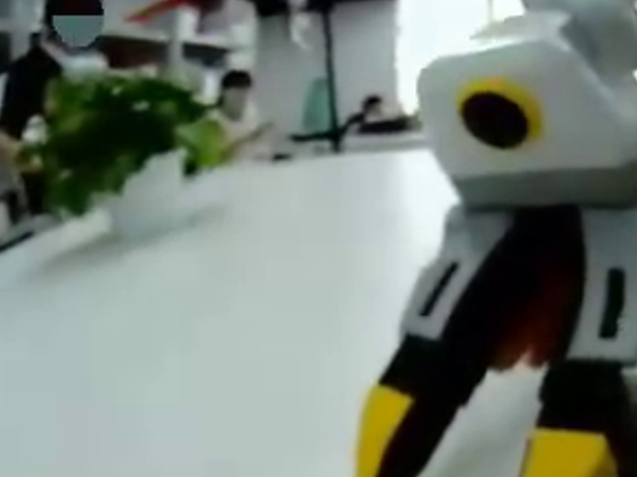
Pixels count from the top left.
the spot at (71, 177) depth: 69.5 centimeters
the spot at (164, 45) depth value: 325.3 centimeters
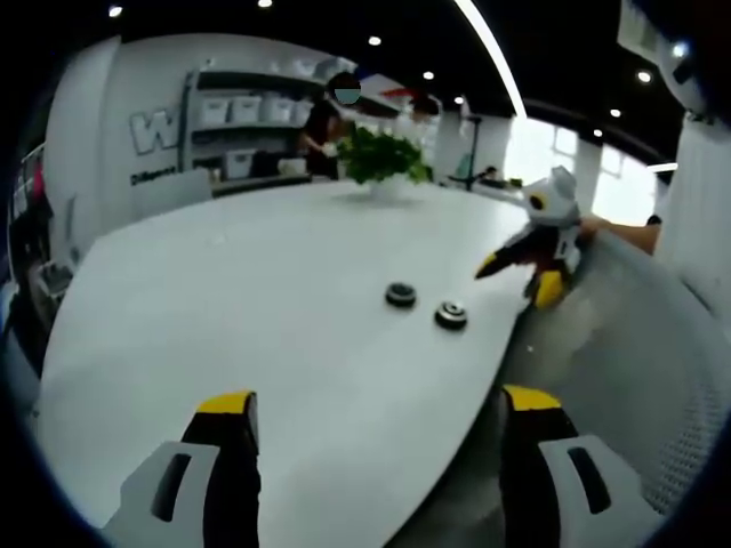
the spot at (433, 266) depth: 44.5 centimeters
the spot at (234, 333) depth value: 24.5 centimeters
